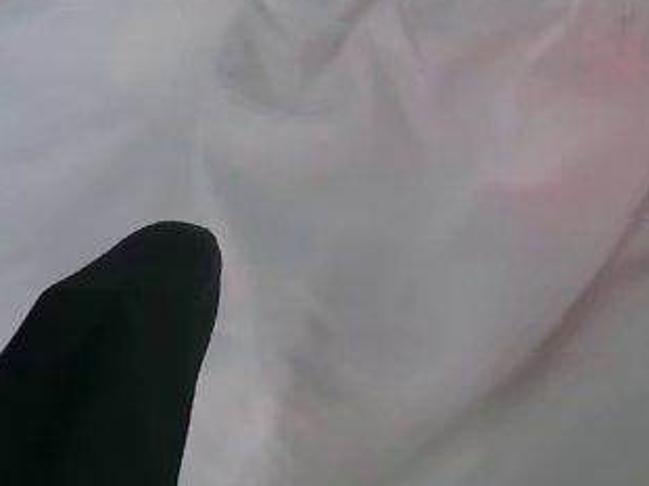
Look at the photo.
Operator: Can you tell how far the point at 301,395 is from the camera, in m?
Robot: It's 0.165m away.
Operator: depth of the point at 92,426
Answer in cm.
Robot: It's roughly 7.1cm from the lens.
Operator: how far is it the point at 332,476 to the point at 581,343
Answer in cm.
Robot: Looks like 5.2cm.
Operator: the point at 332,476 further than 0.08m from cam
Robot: Yes.
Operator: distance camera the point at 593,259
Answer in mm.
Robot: It's roughly 161mm from the lens.
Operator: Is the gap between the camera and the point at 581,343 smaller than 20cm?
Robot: Yes.
